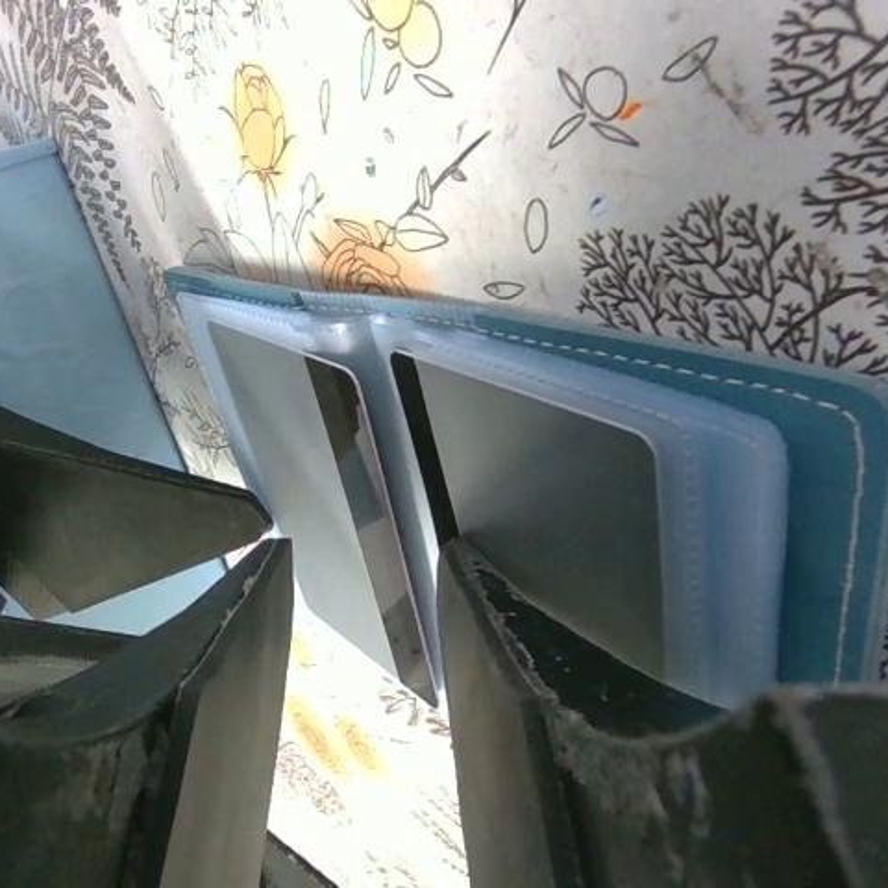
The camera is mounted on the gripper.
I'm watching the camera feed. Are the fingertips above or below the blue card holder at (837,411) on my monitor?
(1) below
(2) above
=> (1) below
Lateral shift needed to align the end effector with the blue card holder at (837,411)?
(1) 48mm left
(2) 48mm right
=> (2) 48mm right
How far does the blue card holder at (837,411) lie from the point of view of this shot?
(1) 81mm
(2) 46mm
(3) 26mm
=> (1) 81mm
